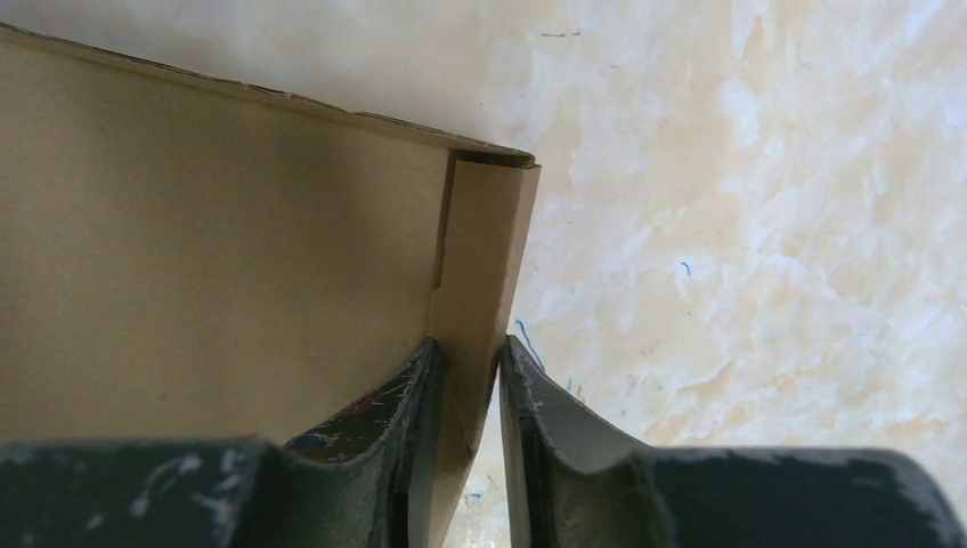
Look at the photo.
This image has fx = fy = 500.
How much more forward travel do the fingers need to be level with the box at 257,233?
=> Roughly 1.3 centimeters ahead of the tips.
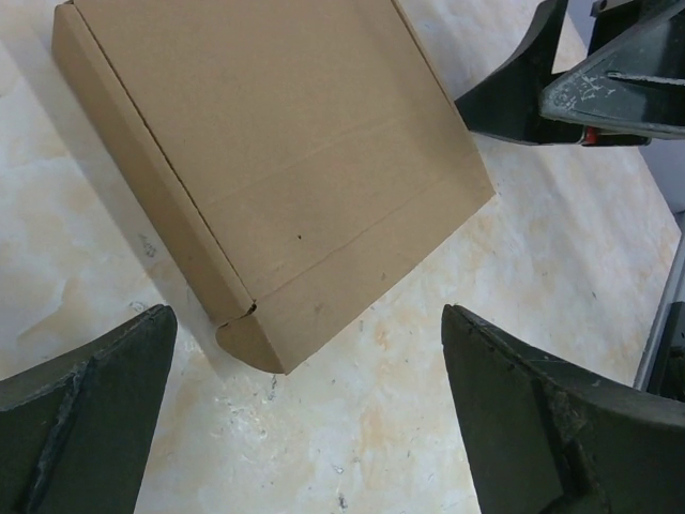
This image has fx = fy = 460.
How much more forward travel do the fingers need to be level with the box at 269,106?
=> Roughly 10.1 centimeters ahead of the tips.
